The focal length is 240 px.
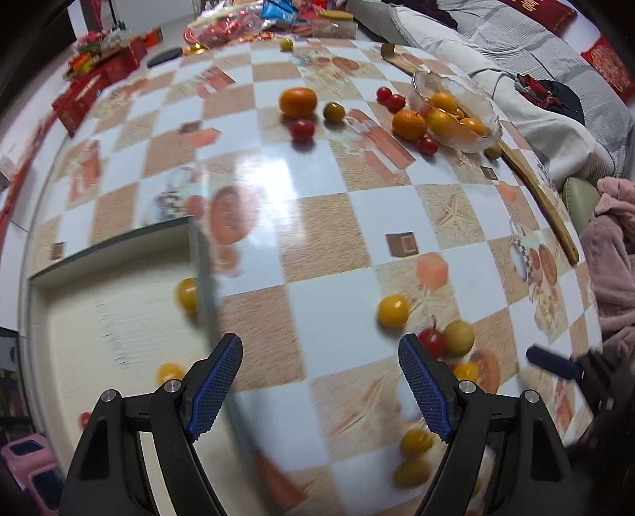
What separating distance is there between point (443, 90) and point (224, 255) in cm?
33.7

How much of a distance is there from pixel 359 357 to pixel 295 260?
0.08 meters

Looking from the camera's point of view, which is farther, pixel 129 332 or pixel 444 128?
pixel 444 128

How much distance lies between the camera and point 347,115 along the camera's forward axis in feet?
0.74

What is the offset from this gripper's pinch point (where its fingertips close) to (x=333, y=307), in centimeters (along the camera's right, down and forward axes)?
(0.9, -1.0, 3.4)

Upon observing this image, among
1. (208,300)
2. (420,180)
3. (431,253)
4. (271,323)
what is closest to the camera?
(208,300)

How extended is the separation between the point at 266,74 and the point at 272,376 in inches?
13.79

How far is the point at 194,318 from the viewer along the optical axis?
0.15 meters

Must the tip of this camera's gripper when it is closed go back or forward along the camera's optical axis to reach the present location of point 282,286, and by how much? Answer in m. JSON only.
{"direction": "forward", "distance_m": 0.035}

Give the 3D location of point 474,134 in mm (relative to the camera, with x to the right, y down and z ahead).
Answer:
(154, -136, 180)

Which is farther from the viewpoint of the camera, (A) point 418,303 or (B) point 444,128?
(B) point 444,128

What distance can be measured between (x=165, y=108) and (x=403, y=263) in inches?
13.09

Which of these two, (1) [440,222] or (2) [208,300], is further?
(1) [440,222]

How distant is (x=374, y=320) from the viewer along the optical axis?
16.4 cm

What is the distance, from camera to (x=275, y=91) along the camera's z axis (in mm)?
232

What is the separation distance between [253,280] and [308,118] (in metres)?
0.18

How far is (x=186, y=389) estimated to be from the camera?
7.0 centimetres

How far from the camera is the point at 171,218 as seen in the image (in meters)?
0.17

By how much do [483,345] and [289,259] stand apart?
17.4 centimetres

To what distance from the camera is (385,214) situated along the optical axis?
19.0 centimetres

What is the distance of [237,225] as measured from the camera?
0.576ft

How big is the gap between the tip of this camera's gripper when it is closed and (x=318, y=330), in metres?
0.03

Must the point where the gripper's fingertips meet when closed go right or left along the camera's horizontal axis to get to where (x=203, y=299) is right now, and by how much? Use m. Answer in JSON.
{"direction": "left", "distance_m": 0.066}

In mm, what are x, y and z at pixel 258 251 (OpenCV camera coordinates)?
(-44, -14, 171)

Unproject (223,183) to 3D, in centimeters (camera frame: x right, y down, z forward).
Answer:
(-8.1, -7.3, 18.6)

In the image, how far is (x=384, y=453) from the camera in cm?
13.6

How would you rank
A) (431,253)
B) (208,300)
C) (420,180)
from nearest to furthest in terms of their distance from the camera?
(208,300)
(431,253)
(420,180)
